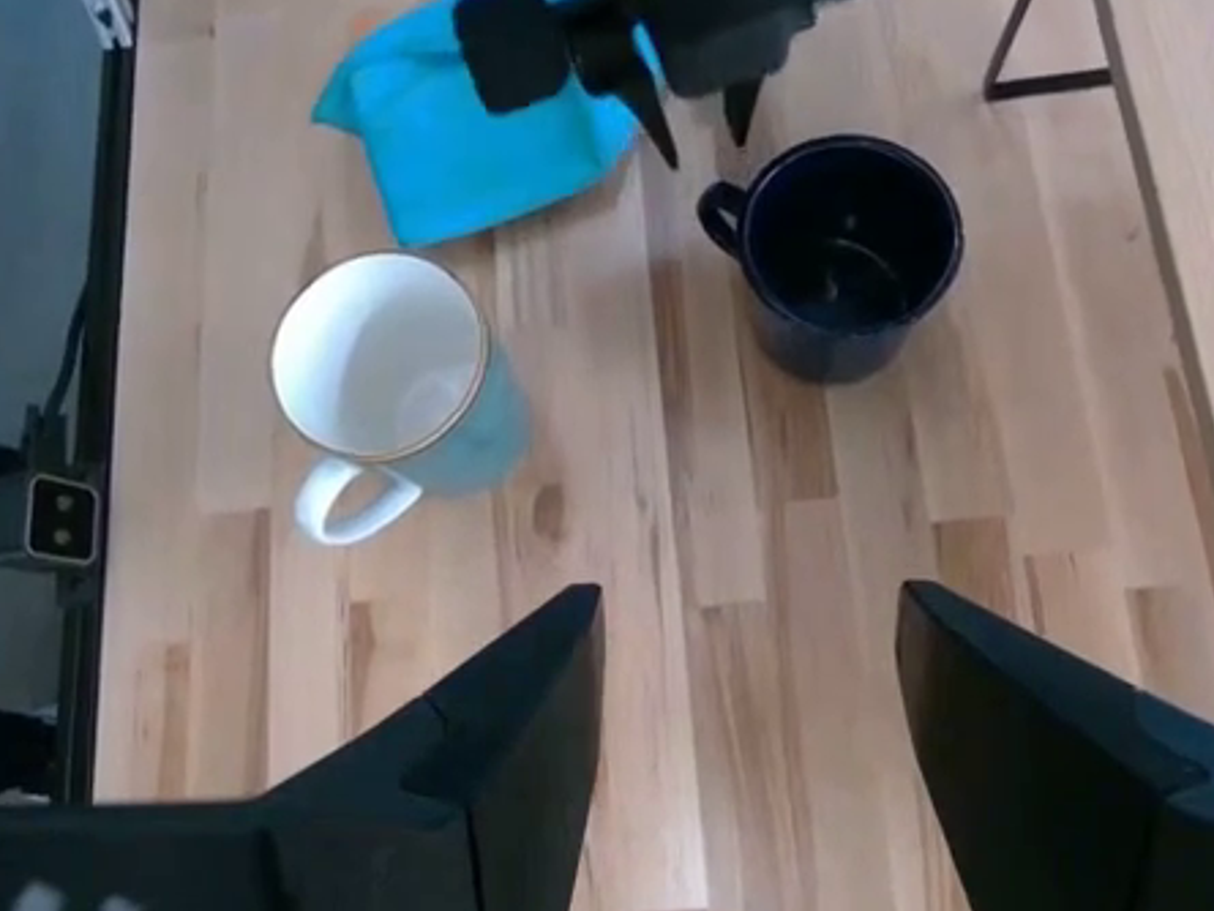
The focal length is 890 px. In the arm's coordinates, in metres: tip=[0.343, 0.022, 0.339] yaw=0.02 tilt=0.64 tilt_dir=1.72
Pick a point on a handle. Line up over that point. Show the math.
Handle: pixel (328, 478)
Going straight down, the gripper lands at: (765, 692)
Offset right in the picture ≈ -0.187 m
Offset up in the picture ≈ 0.087 m
Picture right, in the arm's axes = (cos(yaw), sin(yaw)) = (cos(0.02), sin(0.02)) = (1.000, 0.020)
Picture up, in the arm's axes = (-sin(yaw), cos(yaw)) = (-0.020, 1.000)
Move = offset right × picture right + offset up × picture up = -0.187 × (1.000, 0.020) + 0.087 × (-0.020, 1.000) = (-0.189, 0.083) m
Target = tip + move = (0.343, 0.022) + (-0.189, 0.083) = (0.154, 0.105) m
Length of the move = √((-0.189)² + 0.083²) = 0.206 m
Lined up before the move (within 0.02 m)? 0.206 ≥ 0.02, so no
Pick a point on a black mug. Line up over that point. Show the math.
Black mug: pixel (838, 233)
Going straight down, the gripper lands at: (765, 692)
Offset right in the picture ≈ 0.044 m
Offset up in the picture ≈ 0.234 m
Picture right, in the arm's axes = (cos(yaw), sin(yaw)) = (cos(0.02), sin(0.02)) = (1.000, 0.020)
Picture up, in the arm's axes = (-sin(yaw), cos(yaw)) = (-0.020, 1.000)
Move = offset right × picture right + offset up × picture up = 0.044 × (1.000, 0.020) + 0.234 × (-0.020, 1.000) = (0.039, 0.235) m
Target = tip + move = (0.343, 0.022) + (0.039, 0.235) = (0.382, 0.257) m
Length of the move = √(0.039² + 0.235²) = 0.238 m
Lined up before the move (within 0.02 m)? 0.238 ≥ 0.02, so no
